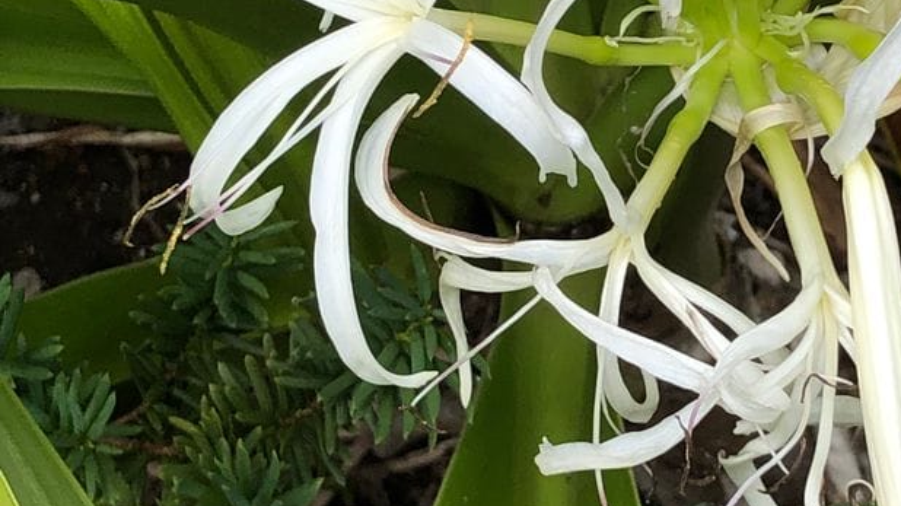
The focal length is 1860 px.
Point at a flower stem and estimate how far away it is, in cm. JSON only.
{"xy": [572, 41], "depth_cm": 47.1}
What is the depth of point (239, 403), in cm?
58.9
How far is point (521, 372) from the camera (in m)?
0.640
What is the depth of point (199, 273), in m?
0.590
